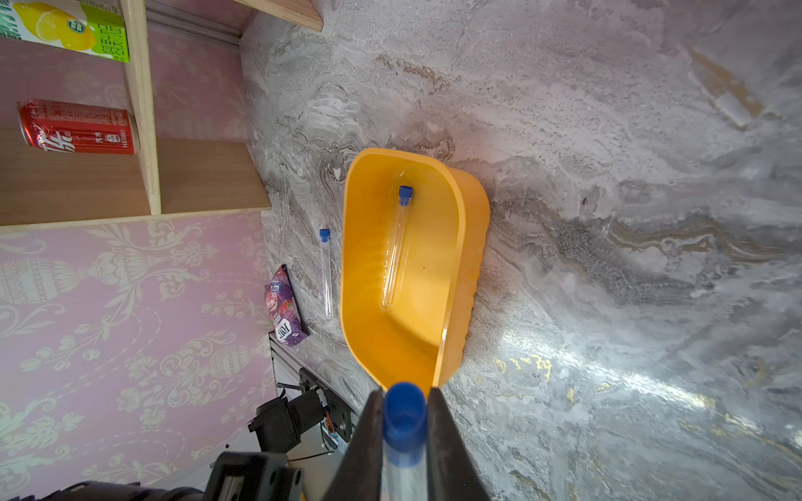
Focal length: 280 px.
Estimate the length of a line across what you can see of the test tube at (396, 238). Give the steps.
Real size ≈ 16.2 cm
Edges: (384, 306), (407, 185)
Size in the image = √((407 - 384)² + (306 - 185)²) = 123 px
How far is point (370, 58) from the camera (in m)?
0.356
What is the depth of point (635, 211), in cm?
19.2
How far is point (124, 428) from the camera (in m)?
0.629
